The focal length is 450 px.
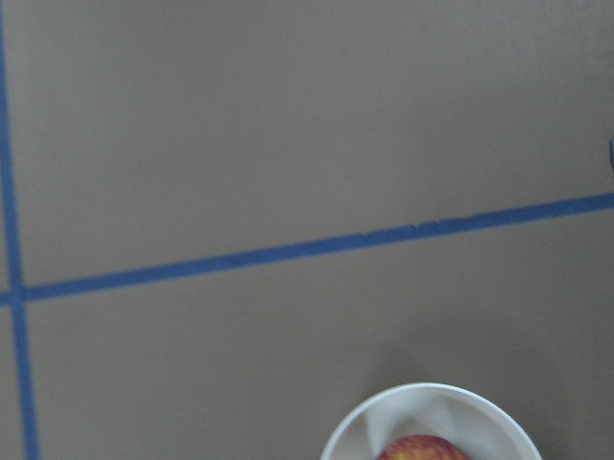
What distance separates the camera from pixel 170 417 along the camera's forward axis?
0.269m

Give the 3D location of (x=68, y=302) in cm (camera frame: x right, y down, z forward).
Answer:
(-15.0, 4.5, 28.1)

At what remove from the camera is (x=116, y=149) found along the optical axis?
0.952 ft

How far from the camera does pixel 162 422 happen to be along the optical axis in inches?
10.60

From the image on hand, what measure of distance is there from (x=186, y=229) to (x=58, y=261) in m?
0.085

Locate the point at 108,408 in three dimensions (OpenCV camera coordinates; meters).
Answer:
(-0.122, 0.109, 0.273)

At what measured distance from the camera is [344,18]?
0.295 m

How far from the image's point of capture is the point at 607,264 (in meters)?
0.269

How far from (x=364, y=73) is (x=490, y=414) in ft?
0.718

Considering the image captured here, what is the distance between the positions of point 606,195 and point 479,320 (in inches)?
4.44

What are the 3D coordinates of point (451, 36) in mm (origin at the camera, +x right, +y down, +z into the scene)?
(94, -128, 291)

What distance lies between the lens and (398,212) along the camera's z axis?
0.916ft

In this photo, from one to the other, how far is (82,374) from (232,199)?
14.3cm

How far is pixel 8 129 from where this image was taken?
294 millimetres

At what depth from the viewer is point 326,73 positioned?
29.2 cm

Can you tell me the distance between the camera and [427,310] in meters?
0.270

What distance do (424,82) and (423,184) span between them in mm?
67

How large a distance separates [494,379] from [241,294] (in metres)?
0.160
